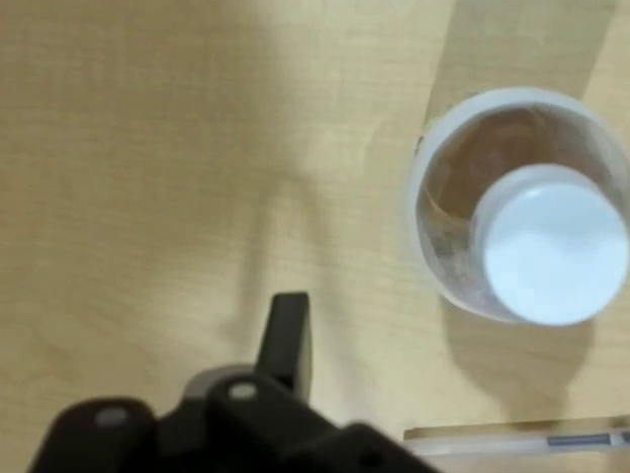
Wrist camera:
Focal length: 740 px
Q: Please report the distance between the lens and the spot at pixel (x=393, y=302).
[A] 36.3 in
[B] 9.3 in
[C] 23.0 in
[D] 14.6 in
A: D
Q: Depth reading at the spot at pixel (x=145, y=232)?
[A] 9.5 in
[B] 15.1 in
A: B
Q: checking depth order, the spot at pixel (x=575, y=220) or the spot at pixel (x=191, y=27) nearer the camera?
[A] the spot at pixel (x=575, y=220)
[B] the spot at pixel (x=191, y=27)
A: A
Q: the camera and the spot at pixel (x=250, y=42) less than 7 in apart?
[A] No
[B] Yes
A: A
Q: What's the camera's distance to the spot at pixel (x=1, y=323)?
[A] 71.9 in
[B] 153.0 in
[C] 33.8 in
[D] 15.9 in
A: D
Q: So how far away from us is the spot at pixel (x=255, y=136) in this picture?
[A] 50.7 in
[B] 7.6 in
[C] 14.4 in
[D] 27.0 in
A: C
